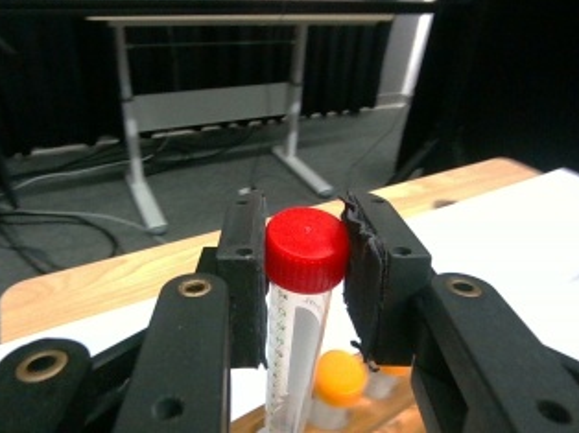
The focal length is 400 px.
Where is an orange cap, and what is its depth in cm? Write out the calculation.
Pixel: (342, 374)
Opposite edges: (337, 406), (343, 353)
Size in pixels = √((343 - 337)² + (406 - 353)²) = 53 px
Real size ≈ 2.0 cm
Depth = focal length × real size / size in pixels = 400 × 2.0 / 53 = 15.1 cm
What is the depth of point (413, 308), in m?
0.07
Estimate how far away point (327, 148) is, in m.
2.15
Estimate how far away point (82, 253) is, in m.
1.36
